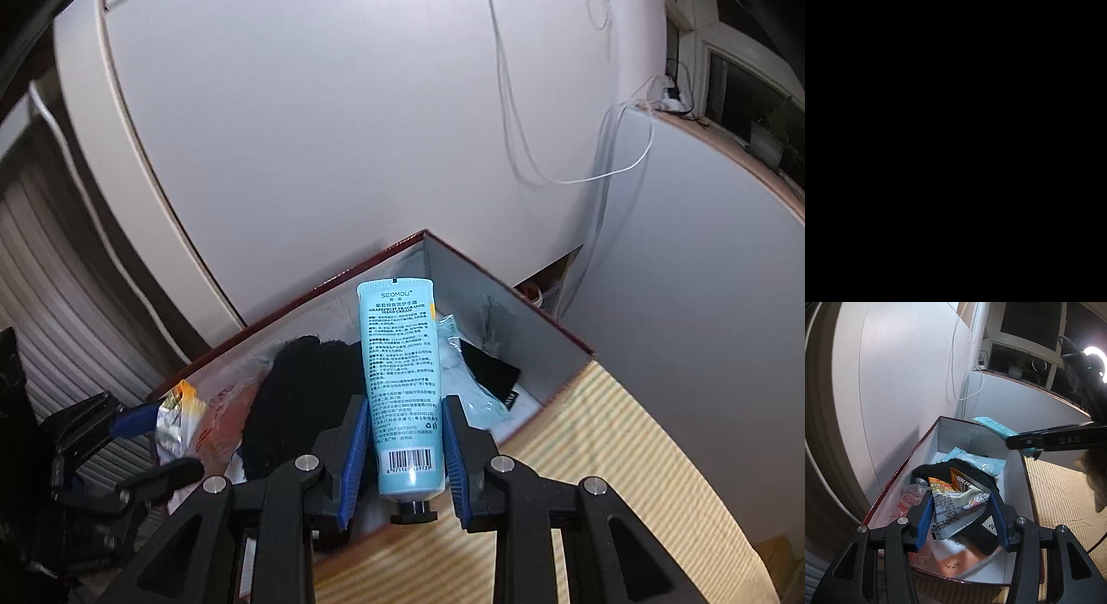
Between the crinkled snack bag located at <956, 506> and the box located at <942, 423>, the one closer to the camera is the crinkled snack bag.
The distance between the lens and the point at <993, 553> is 5.6in.
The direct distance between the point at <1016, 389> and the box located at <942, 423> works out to 19.2in.
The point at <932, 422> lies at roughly 16.1in from the camera.
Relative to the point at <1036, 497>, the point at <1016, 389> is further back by 12.5in.
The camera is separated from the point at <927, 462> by 12.4in.
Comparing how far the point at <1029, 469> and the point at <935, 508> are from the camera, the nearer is the point at <935, 508>.
